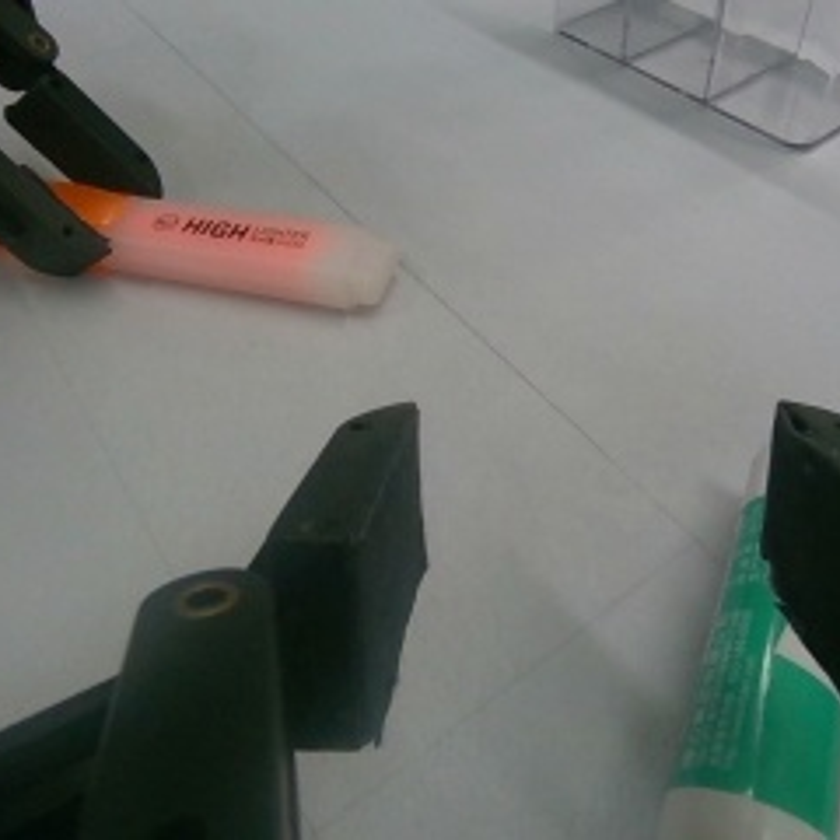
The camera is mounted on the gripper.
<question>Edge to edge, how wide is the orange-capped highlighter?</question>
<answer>2.1 cm.</answer>
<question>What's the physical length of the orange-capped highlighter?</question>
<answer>8.5 cm.</answer>
